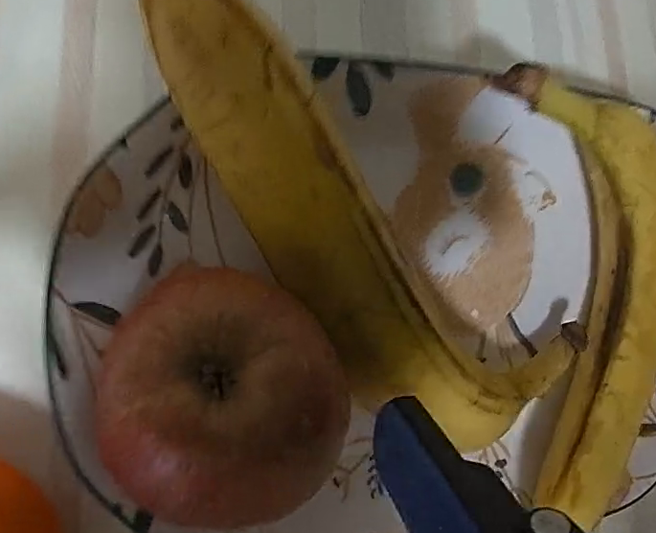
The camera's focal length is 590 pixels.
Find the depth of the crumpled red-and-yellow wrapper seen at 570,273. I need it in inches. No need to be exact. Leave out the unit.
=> Not in view
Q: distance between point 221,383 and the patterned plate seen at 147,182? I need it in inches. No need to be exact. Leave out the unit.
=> 3
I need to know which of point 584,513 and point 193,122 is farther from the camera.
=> point 584,513
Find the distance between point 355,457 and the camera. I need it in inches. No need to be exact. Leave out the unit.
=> 8
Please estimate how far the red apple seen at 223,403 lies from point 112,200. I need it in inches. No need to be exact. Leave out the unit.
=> 3
